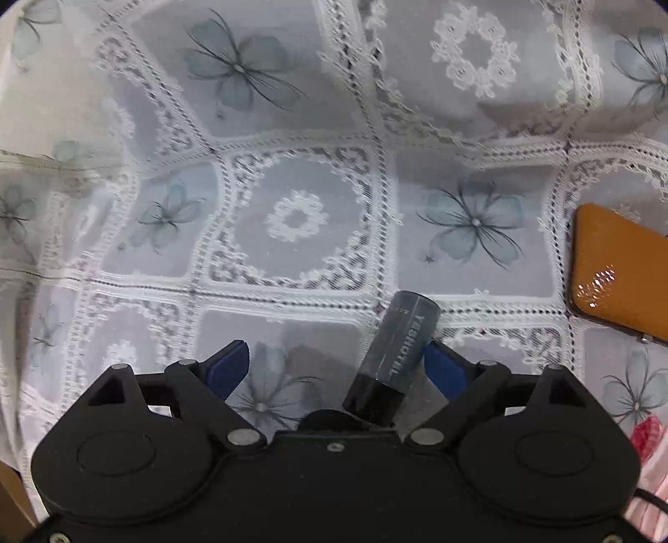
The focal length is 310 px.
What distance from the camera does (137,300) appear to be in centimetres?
20.2

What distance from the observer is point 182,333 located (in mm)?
188

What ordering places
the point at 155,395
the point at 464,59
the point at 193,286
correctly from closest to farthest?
the point at 155,395 < the point at 464,59 < the point at 193,286

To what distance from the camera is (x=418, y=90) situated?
0.12 m

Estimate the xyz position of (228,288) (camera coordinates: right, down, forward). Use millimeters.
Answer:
(-72, 11, 197)

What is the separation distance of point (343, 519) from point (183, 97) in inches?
8.35

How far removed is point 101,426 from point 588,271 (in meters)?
0.23

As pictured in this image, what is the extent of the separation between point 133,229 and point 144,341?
106mm

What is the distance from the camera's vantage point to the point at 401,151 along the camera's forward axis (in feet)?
0.56

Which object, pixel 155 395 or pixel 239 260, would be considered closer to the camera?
pixel 155 395

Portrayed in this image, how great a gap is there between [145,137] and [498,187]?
257 millimetres

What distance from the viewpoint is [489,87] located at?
0.377ft

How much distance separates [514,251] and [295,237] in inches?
5.70

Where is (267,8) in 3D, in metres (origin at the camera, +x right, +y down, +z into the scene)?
(-0.031, -0.118, 0.099)

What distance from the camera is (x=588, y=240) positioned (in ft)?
0.49

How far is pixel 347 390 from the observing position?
0.16m

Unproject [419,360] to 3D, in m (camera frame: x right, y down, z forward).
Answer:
(0.040, 0.043, 0.144)

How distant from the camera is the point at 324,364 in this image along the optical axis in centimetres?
17.0

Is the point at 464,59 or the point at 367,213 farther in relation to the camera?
the point at 367,213

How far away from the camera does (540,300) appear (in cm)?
16.0

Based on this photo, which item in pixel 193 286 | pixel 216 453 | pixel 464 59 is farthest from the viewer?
pixel 193 286

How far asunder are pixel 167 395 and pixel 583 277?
21.7 centimetres

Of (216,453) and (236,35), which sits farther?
(236,35)
